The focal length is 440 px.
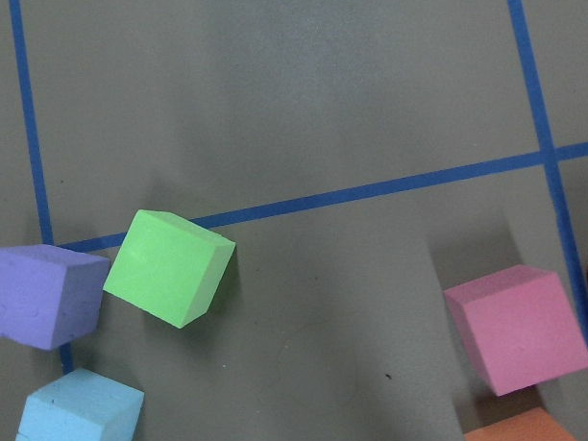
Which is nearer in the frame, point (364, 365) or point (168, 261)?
point (168, 261)

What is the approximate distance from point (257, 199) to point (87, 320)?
16.5 centimetres

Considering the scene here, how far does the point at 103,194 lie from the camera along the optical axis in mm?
366

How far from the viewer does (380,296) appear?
0.337 meters

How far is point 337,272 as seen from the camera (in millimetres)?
342

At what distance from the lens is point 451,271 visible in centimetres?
33.1

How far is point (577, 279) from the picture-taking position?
1.052 ft

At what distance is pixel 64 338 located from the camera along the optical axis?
324 mm

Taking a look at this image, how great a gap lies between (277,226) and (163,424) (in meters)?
0.184

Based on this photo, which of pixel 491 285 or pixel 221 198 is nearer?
pixel 491 285

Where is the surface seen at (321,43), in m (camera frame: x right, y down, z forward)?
(0.021, -0.138, 0.344)

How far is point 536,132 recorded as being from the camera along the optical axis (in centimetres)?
32.4

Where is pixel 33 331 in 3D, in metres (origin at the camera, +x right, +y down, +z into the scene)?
(-0.182, 0.078, 0.309)

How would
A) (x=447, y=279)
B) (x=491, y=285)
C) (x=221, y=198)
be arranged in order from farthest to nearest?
(x=221, y=198) > (x=447, y=279) > (x=491, y=285)

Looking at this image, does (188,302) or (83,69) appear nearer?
(188,302)

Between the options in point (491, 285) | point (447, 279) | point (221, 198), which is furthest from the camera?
point (221, 198)

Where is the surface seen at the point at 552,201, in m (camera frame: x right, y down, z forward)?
(0.189, -0.014, 0.323)

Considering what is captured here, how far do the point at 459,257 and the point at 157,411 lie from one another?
267 mm

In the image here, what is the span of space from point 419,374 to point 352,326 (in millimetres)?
60

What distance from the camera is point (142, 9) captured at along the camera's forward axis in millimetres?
363

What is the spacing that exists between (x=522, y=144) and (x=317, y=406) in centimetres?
25.0

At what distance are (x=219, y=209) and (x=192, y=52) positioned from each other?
130 mm

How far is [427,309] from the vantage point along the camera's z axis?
333 millimetres
